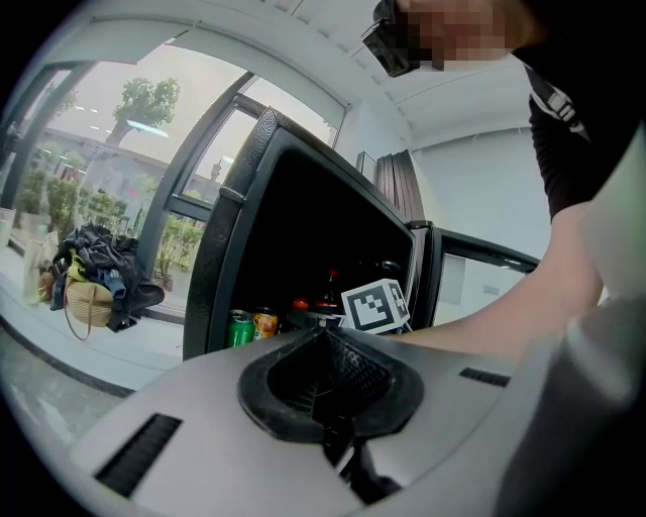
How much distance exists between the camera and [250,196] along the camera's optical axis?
0.117 metres

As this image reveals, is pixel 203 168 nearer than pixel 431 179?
Yes

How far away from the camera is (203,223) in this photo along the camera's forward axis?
727 mm

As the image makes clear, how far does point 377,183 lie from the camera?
937 millimetres

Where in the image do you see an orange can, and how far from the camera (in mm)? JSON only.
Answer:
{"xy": [266, 323], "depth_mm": 283}

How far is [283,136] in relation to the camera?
129 millimetres

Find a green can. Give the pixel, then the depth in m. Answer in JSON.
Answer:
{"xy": [238, 329], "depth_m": 0.215}

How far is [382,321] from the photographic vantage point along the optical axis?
18.2 cm

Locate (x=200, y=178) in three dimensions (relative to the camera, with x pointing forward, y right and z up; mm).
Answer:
(684, -709, 449)

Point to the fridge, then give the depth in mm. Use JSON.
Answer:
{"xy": [223, 251], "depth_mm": 107}

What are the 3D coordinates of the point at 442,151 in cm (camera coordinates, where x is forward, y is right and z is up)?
(133.2, 142.4, 124.3)

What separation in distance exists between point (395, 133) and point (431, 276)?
192.5cm

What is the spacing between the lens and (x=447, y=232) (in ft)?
0.875

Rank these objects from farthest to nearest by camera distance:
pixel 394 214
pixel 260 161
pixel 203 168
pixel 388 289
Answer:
pixel 203 168 > pixel 394 214 > pixel 388 289 > pixel 260 161

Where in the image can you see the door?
[480, 278]

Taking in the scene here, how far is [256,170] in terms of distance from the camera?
0.389 feet

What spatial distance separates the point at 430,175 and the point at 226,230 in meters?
2.079

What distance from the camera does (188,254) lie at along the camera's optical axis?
27.29 inches

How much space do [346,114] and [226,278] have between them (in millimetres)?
1779

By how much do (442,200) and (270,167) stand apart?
71.09 inches

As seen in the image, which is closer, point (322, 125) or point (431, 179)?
point (322, 125)
